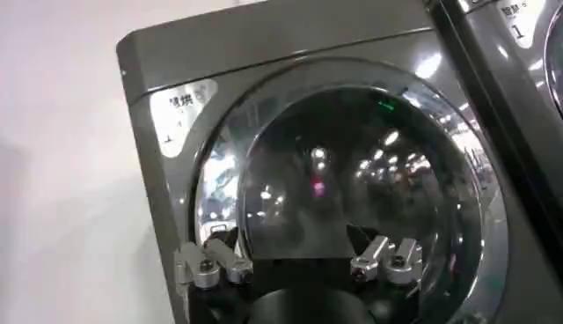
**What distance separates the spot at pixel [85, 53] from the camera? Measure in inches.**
52.1

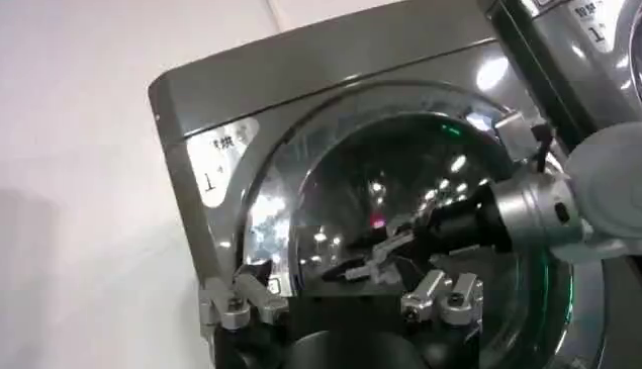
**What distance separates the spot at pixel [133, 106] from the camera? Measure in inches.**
54.7

